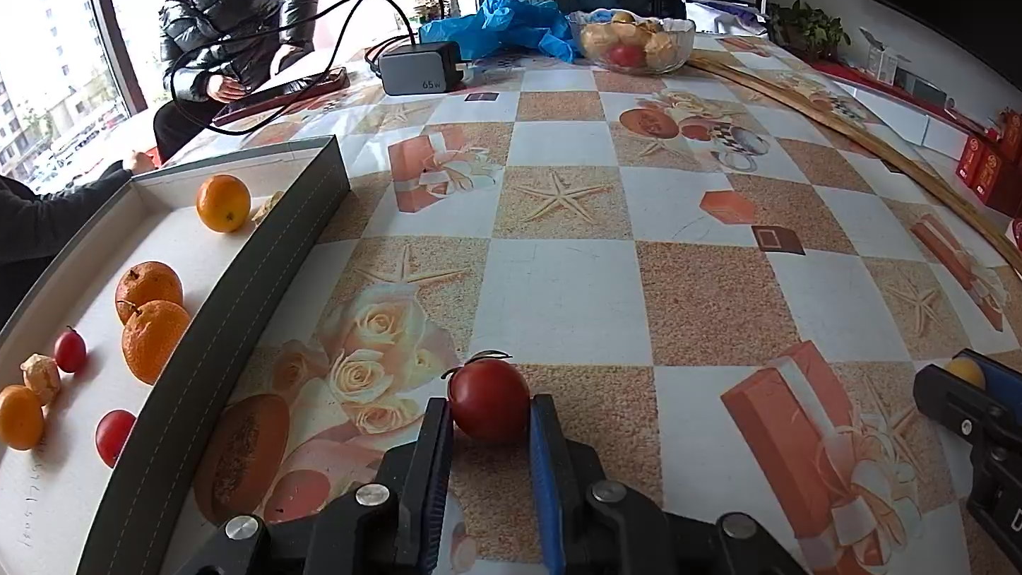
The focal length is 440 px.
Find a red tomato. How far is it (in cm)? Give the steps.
Position in the image: (489, 398)
Opposite edges: (478, 352), (500, 443)
Size in the image = √((500 - 478)² + (443 - 352)²) = 94 px
Physical size ≈ 2.6 cm
Distance from the camera = focal length × physical size / size in the image = 440 × 2.6 / 94 = 12.2 cm
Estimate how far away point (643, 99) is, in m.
0.298
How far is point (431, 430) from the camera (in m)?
0.103
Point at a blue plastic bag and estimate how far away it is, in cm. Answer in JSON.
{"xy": [498, 25], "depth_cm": 36.8}
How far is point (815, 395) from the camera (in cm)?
11.8
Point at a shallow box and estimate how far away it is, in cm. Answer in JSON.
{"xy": [272, 244], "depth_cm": 17.2}
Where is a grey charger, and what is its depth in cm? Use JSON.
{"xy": [422, 68], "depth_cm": 33.3}
